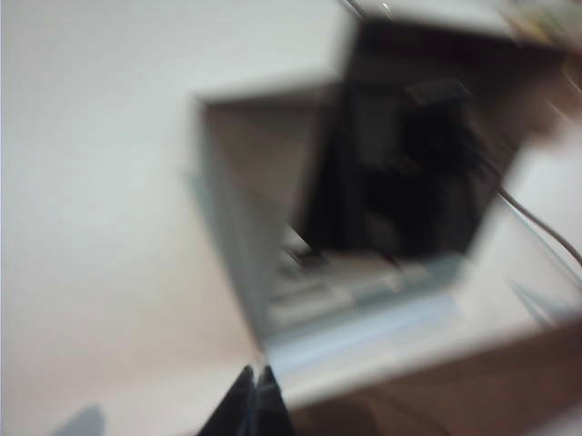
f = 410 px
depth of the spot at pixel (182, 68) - 393 millimetres
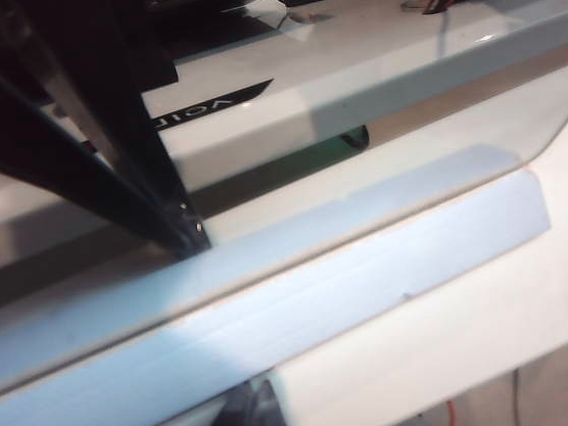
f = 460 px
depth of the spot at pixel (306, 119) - 242 millimetres
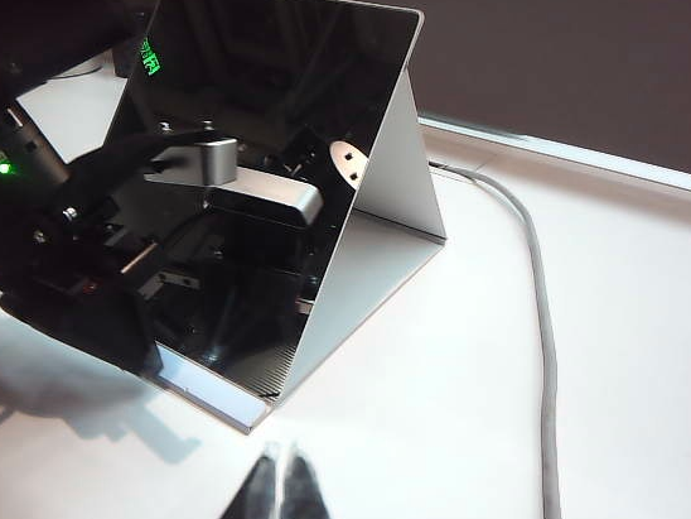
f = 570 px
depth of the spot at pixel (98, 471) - 276 millimetres
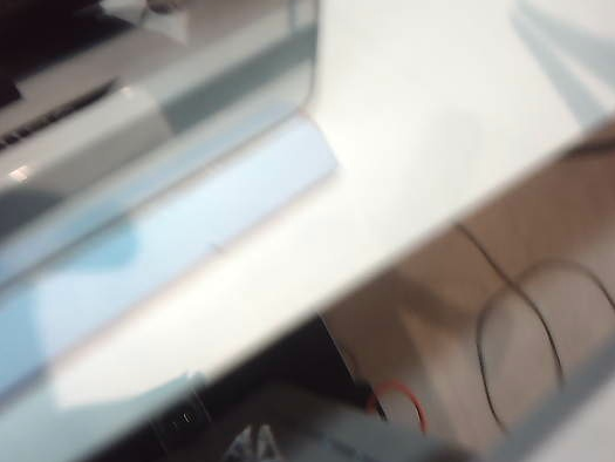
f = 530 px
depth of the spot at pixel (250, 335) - 144 millimetres
